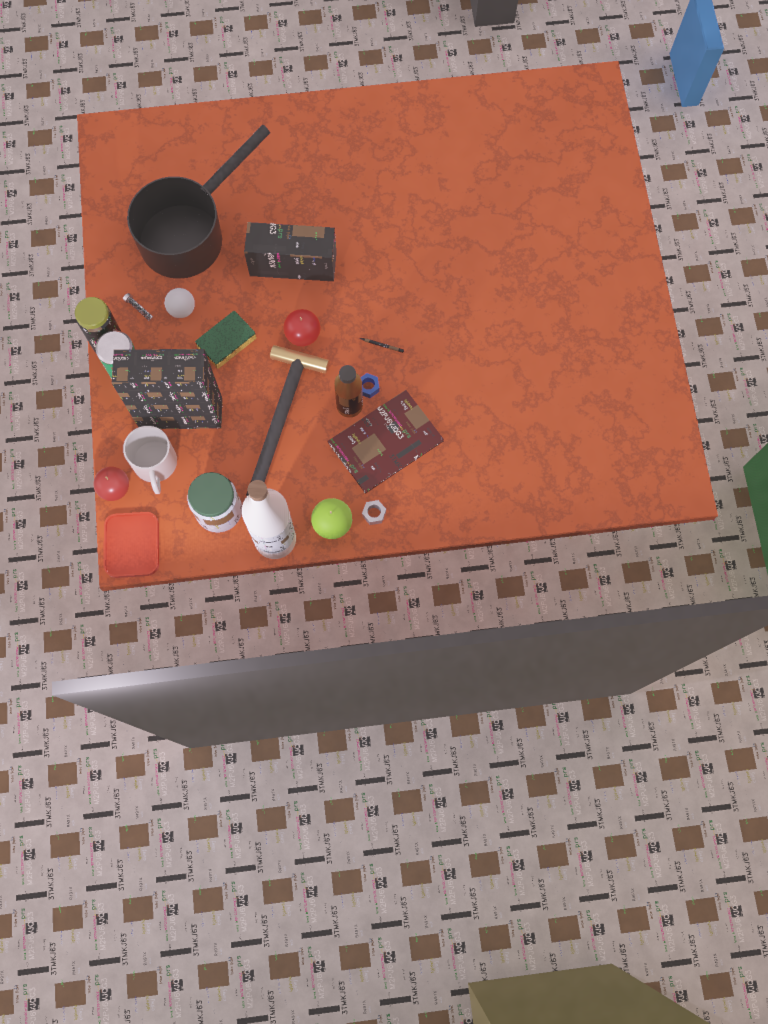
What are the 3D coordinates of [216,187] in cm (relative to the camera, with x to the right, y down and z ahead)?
(-32.3, -62.5, 203.2)

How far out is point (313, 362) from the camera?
6.552ft

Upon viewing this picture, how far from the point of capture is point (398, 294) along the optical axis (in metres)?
2.07

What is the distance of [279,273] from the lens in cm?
205.7

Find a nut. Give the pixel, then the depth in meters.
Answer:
[372, 380], 2.001 meters

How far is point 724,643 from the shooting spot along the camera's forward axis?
1.97 m

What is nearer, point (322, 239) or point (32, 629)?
point (322, 239)

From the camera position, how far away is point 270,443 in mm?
1952

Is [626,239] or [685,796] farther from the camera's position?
[685,796]

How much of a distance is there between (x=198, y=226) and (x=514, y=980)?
6.125 ft

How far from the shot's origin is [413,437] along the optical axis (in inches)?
77.66

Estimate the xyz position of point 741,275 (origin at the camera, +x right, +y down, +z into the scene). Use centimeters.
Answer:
(105.8, -70.0, 312.2)

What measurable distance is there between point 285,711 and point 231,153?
3.765 ft

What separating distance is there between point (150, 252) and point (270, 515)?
624 millimetres

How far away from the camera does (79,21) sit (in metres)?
3.36

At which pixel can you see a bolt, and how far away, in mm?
[137, 306], 2041 mm

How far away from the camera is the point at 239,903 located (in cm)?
262.4

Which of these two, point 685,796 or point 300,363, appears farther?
point 685,796

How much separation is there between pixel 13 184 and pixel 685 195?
6.677ft
